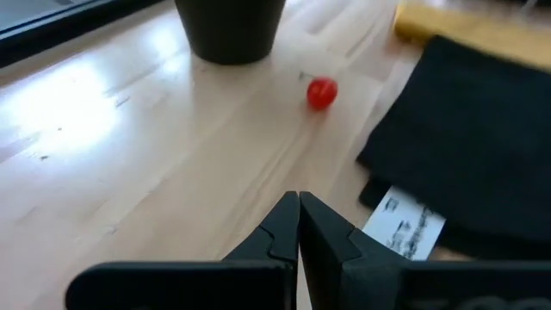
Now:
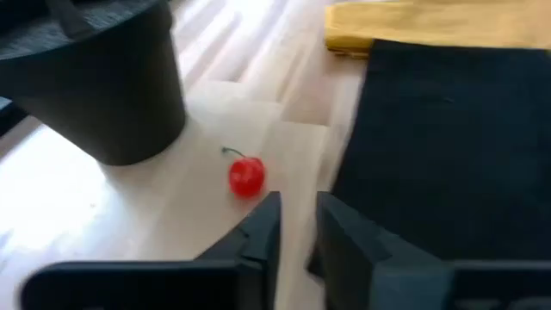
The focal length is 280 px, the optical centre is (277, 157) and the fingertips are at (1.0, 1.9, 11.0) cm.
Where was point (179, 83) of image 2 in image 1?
[280, 15]
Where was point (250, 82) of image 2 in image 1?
[325, 37]
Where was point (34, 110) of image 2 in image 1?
out of view
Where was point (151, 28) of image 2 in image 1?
out of view
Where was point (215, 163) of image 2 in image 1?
[290, 86]
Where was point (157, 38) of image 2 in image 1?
out of view
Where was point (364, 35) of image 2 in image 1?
[429, 29]
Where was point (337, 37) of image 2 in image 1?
[406, 24]
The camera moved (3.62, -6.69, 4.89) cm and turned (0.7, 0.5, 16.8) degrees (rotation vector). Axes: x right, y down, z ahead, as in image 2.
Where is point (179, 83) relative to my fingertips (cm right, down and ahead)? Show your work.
In image 1: (280, 15)
Lens distortion: small
Without the rotation = (280, 15) rotated by (-0.7, -0.5, -16.8) degrees = (237, 25)
Shift in x = 237 - 179 = 58 px
Pixels from centre = 237 - 277 = -40 px
Depth = (focal length * move right - pixels from centre * move ahead) / shift = (280 * 3.62 - (-40) * 4.89) / 58 = (1013.6 - (-195.6)) / 58 = 1209.2 / 58 = 20.8 cm
Right of the camera = (x - centre x) * depth / focal length = (179 - 277) * 20.8 / 280 = -7.3 cm
Down from the camera = (y - centre y) * depth / focal length = (83 - 157) * 20.8 / 280 = -5.5 cm
Offset = (right, down, depth) - fingertips = (-7.3, -5.5, 20.8) - (1.0, 1.9, 11.0) = (-8.3, -7.4, 9.8) cm
Is that point where the fingertips would close? no
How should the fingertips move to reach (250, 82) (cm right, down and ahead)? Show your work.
In image 1: (325, 37)
Lens distortion: small
Without the rotation = (325, 37) rotated by (-0.7, -0.5, -16.8) degrees = (286, 33)
Shift in y = 33 - 82 = -49 px
Pixels from centre = 33 - 157 = -124 px
Depth = (focal length * move down - pixels from centre * move ahead) / shift = (280 * (-6.69) - (-124) * 4.89) / (-49) = (-1873.2 - (-606.36)) / (-49) = -1266.84 / (-49) = 25.9 cm
Right of the camera = (x - centre x) * depth / focal length = (250 - 277) * 25.9 / 280 = -2.5 cm
Down from the camera = (y - centre y) * depth / focal length = (82 - 157) * 25.9 / 280 = -6.9 cm
Offset = (right, down, depth) - fingertips = (-2.5, -6.9, 25.9) - (1.0, 1.9, 11.0) = (-3.5, -8.8, 14.9) cm
Is that point where the fingertips would close? no
